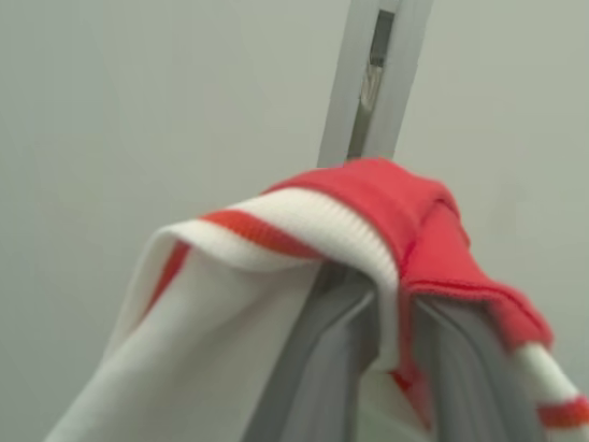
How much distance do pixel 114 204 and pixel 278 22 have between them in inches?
10.76

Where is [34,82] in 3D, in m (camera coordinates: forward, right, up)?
(0.578, -0.262, 0.143)

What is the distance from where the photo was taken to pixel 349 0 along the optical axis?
56.3 centimetres

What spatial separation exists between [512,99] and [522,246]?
198 mm

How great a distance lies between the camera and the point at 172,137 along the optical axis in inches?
23.79

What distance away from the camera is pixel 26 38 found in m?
0.562

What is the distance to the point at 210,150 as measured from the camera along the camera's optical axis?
611 millimetres

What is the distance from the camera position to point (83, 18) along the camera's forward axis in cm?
55.9

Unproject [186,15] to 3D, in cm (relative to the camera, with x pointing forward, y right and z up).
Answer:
(56.2, -10.9, 21.3)

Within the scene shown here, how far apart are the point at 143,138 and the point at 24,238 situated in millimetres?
177

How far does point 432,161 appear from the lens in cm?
62.0

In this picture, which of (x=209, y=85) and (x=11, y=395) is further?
(x=11, y=395)

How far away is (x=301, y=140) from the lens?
2.008 feet

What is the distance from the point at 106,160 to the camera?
1.997 ft

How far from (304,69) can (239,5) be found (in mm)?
93

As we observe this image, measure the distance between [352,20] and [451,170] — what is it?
0.689 feet

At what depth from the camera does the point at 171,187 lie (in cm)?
62.2

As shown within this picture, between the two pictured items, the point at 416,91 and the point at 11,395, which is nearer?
the point at 416,91

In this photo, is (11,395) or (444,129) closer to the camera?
(444,129)

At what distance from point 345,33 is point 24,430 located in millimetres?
626

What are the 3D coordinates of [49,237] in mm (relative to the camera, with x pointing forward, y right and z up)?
(633, -270, -18)
